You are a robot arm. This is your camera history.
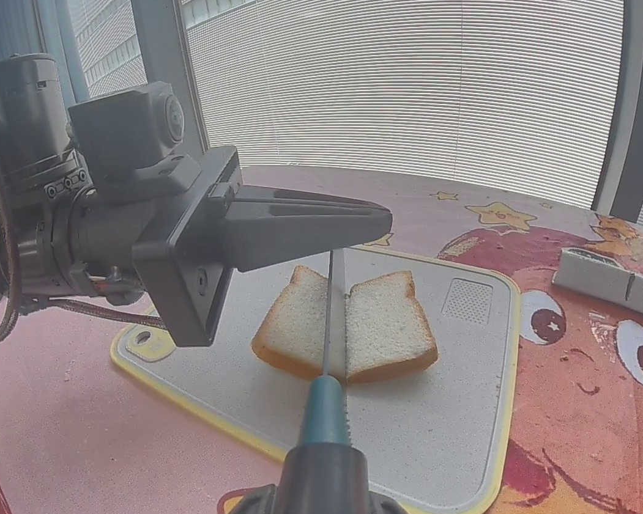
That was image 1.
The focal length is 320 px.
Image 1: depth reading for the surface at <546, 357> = 16 centimetres
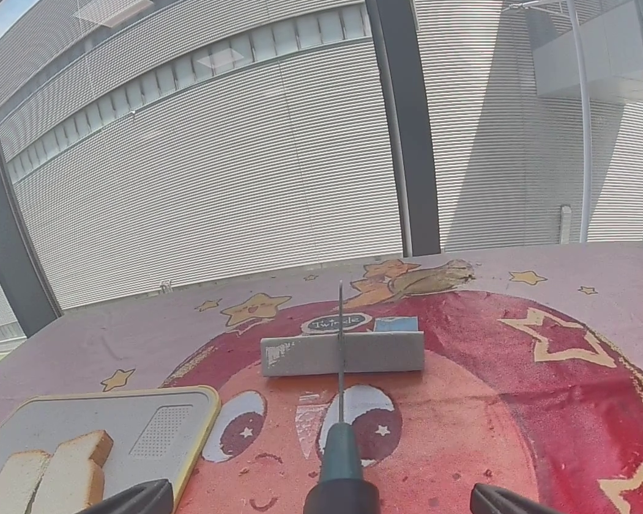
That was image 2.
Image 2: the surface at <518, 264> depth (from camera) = 34 centimetres
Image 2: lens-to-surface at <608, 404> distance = 13 centimetres
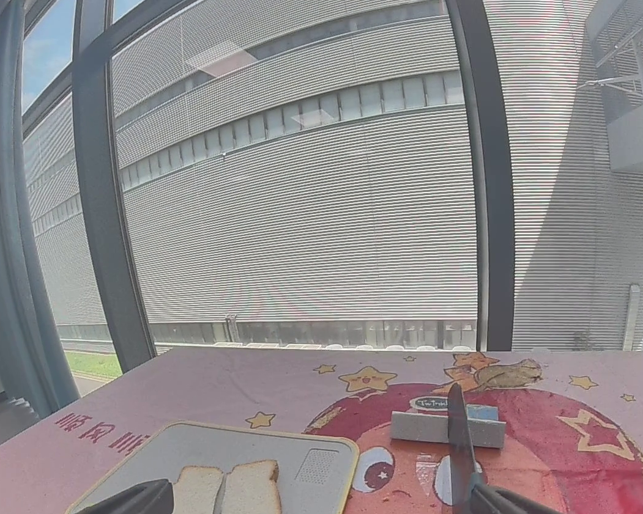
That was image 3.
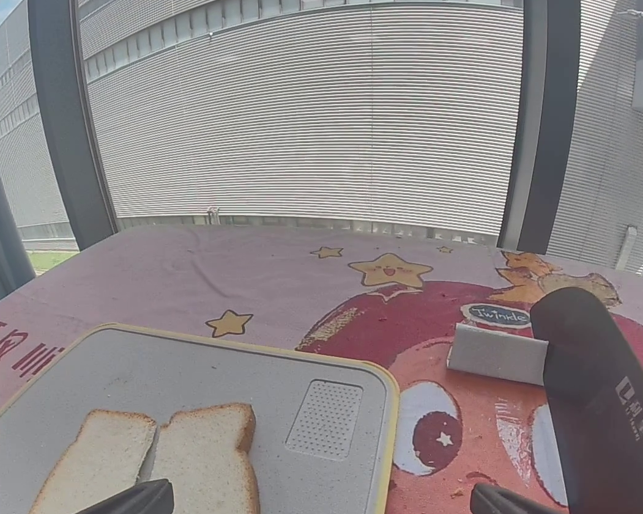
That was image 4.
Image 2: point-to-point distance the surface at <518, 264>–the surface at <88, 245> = 120 centimetres
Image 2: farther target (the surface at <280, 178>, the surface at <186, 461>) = the surface at <280, 178>
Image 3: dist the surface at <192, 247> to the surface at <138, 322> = 48 centimetres
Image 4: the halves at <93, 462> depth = 11 centimetres
